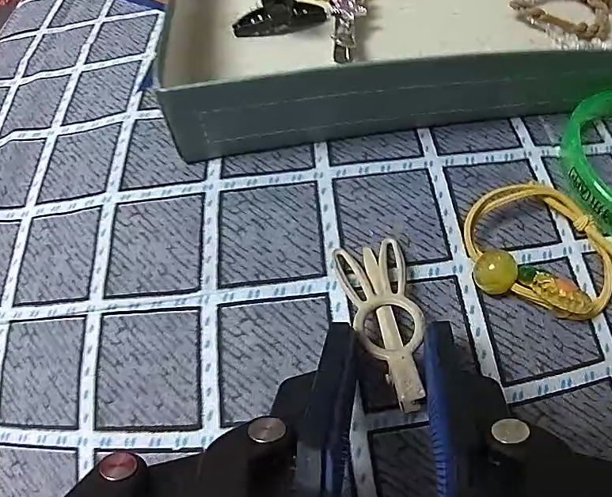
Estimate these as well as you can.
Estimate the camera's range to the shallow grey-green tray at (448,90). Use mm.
160
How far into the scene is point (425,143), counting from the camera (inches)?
7
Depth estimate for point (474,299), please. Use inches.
6
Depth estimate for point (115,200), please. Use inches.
7
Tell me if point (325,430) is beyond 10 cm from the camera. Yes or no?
No
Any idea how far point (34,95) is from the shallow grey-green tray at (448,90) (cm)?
19
